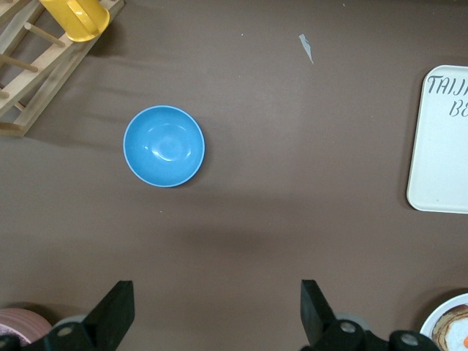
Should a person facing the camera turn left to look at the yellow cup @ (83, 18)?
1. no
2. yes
1
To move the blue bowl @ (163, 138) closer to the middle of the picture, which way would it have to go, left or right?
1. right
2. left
1
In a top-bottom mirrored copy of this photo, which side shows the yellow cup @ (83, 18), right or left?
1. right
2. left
2
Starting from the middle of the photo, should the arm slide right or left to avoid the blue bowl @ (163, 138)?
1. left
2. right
2
